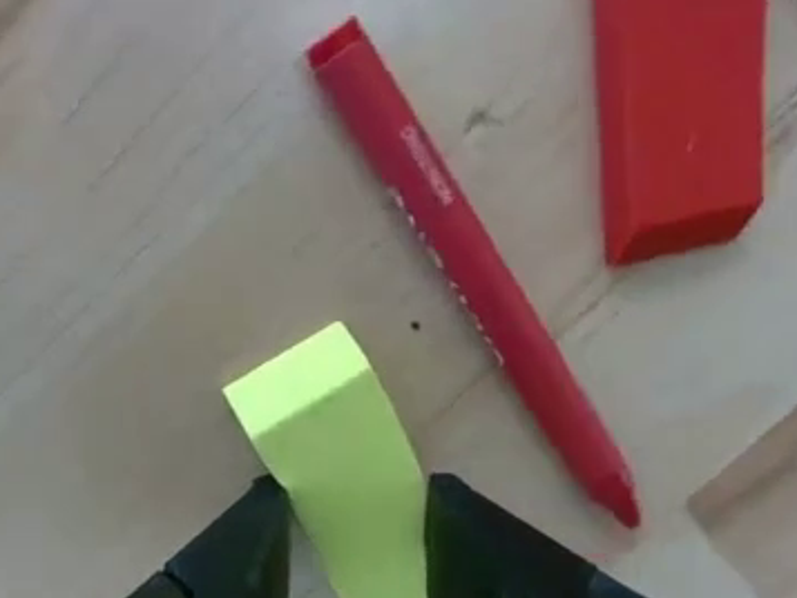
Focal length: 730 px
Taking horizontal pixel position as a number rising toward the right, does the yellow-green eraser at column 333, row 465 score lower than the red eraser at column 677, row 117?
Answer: yes
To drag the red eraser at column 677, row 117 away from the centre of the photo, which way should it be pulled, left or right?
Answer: right
